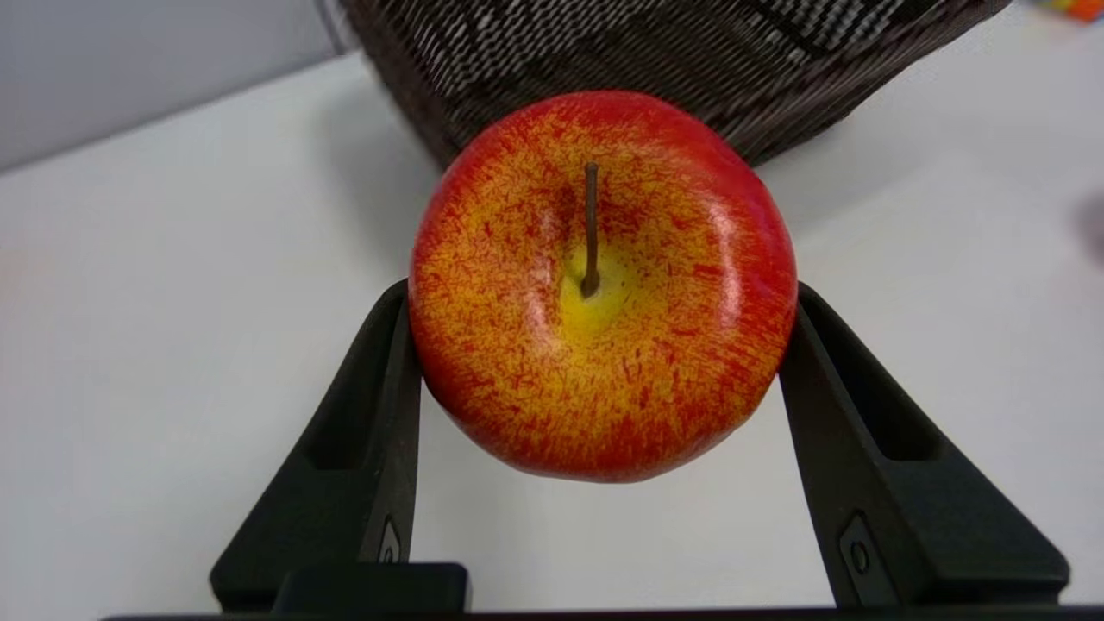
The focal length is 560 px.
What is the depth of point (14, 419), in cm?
28.0
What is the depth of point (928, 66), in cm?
37.6
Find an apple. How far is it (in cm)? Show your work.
Position in the image: (596, 382)
Edges: (602, 91), (602, 480)
Span in pixels = 480 - 91 = 389 px
Actual span ≈ 7.0 cm
Distance from the camera = focal length · actual span / span in pixels = 560 · 7.0 / 389 = 10.1 cm
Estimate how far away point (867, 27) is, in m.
0.344
